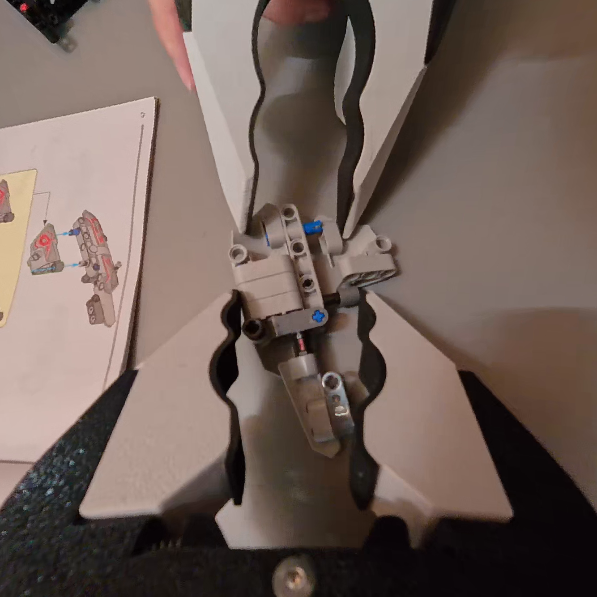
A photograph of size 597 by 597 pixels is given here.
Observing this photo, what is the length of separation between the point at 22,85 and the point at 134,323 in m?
0.188

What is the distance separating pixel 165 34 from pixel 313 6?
7.2cm

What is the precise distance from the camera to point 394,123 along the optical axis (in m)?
0.137

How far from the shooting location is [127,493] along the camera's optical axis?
61 millimetres

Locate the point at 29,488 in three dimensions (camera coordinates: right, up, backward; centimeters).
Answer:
(-4.9, -3.5, -6.2)

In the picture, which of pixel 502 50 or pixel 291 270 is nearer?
pixel 291 270

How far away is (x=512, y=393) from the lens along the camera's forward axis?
0.132 meters

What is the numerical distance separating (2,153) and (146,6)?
0.125m

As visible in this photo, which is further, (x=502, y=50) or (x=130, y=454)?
(x=502, y=50)

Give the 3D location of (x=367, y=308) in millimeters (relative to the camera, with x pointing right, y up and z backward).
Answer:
(23, -4, -122)

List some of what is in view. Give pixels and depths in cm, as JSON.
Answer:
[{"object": "grey lego assembly", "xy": [277, 280], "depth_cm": 13.9}, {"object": "blue pin", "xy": [312, 227], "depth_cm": 15.6}, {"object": "grey angled connector", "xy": [368, 263], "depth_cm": 14.5}, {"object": "open instruction booklet", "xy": [54, 275], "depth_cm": 19.2}, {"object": "grey table", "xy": [519, 321], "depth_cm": 13.9}]

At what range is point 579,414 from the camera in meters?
0.125

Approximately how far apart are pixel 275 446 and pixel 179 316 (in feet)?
0.248

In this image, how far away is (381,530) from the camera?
55 mm

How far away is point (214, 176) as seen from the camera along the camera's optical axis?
19.1 cm

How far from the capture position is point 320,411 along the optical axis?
0.420 feet

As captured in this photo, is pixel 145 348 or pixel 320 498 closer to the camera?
pixel 320 498

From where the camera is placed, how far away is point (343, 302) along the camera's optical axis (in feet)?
0.485
